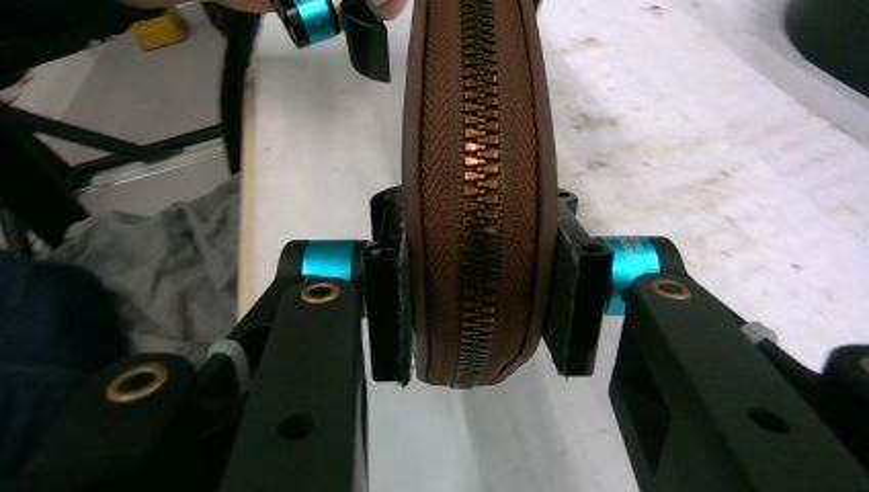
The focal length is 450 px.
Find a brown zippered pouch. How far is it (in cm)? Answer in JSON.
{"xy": [478, 152], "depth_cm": 8.4}
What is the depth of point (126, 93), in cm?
176.8
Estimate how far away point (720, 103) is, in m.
0.211
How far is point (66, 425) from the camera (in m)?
0.049
